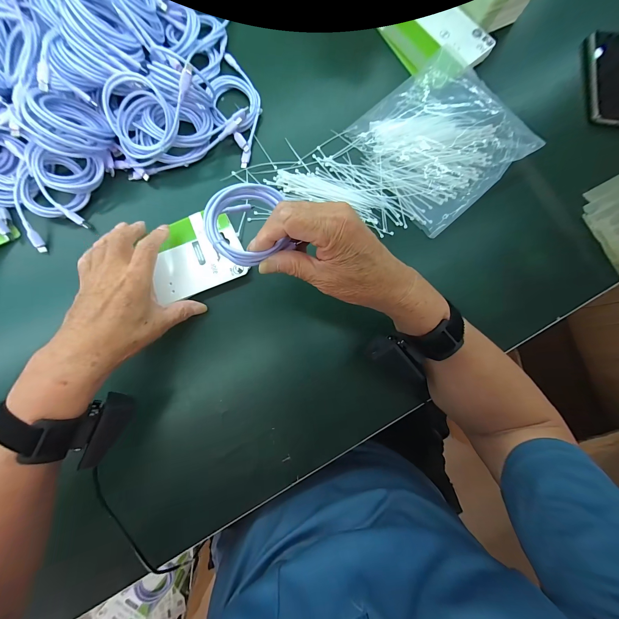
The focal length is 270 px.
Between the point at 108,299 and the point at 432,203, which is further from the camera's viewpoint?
the point at 432,203

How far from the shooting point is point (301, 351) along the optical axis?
390mm

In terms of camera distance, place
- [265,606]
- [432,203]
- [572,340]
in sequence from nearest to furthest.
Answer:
[265,606] < [432,203] < [572,340]

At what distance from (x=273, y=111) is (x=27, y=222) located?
1.211ft

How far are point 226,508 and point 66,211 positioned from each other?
1.382 ft

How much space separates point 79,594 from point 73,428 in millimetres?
205

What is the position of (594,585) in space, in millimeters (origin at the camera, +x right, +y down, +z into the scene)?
(187, 180, 174)

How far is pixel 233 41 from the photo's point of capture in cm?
41.5

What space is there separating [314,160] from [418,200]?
16.0 cm

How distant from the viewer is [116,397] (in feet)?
0.941

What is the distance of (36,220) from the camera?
35.3 centimetres

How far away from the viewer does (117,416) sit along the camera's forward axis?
286 millimetres

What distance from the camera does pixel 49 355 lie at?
232 mm

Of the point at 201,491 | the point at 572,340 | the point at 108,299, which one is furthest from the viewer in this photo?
the point at 572,340

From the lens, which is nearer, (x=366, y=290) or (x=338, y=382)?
(x=366, y=290)

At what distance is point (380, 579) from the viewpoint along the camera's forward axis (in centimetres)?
20.6

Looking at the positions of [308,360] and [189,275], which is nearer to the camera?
[189,275]

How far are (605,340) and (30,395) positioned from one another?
1.179 m

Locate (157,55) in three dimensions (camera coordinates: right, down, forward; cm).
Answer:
(-19.8, -33.2, 34.7)

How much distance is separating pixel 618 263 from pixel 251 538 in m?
0.609

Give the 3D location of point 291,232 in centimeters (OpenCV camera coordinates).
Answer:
(-1.4, -5.9, 20.6)

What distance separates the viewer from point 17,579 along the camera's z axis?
0.231 m

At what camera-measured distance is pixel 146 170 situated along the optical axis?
359mm
